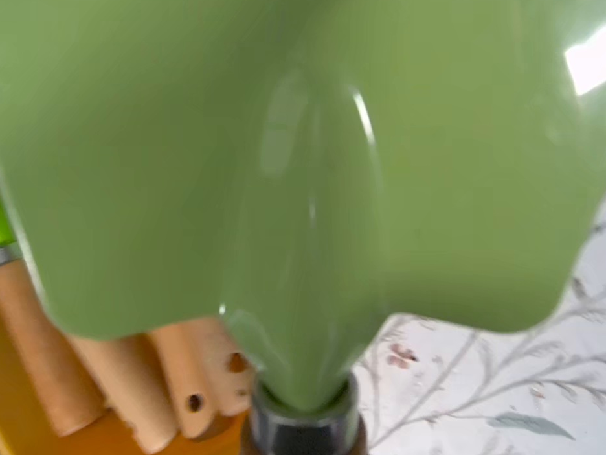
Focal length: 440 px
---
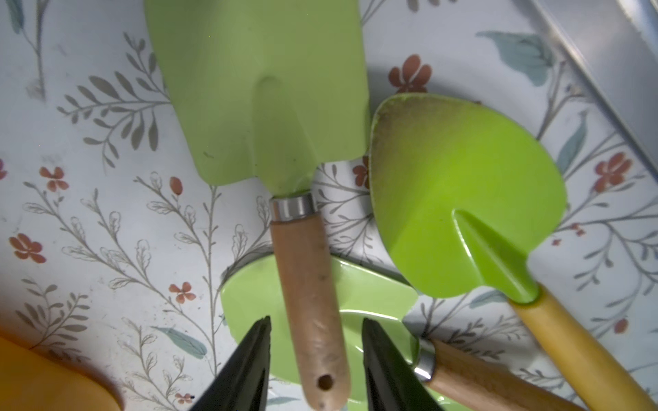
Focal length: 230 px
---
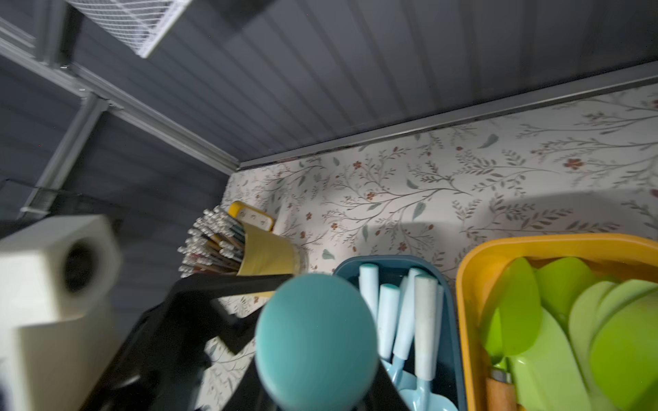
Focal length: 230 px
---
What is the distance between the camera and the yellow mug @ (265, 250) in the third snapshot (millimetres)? about 375 mm
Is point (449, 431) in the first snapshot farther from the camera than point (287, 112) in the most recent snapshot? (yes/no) no
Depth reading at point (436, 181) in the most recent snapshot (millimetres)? about 365 mm
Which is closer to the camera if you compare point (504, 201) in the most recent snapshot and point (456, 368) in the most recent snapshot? point (456, 368) in the most recent snapshot
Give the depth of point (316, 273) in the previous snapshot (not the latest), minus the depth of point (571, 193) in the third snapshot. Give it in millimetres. -171 mm
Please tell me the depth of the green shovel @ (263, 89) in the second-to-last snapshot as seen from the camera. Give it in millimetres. about 86 mm
